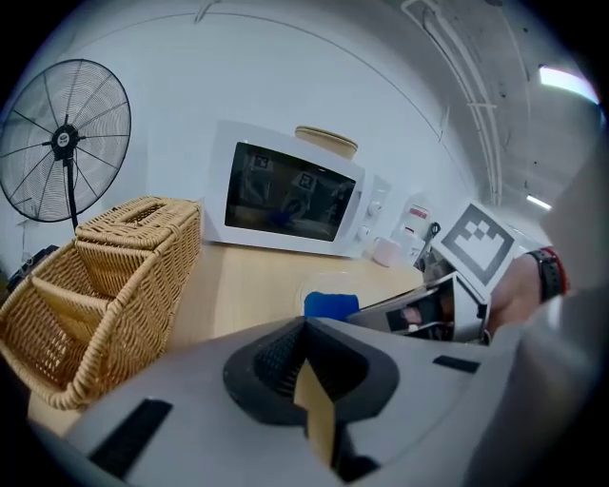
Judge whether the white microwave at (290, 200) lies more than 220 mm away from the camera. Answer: Yes
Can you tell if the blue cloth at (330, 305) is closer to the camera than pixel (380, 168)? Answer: Yes
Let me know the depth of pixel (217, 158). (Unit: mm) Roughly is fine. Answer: 216 mm
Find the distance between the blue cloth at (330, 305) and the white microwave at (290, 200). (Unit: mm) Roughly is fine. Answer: 227 mm
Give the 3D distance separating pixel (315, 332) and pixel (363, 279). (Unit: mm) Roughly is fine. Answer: 306 mm
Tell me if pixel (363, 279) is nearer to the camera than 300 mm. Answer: No
